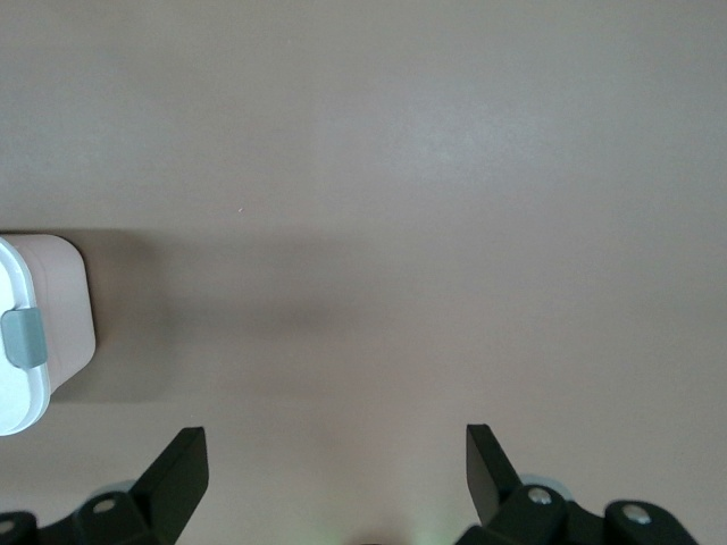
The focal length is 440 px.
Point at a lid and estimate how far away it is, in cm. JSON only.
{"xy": [24, 352], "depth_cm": 46.5}
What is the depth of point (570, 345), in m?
0.608
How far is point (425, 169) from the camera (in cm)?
56.3
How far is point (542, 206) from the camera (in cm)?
56.9
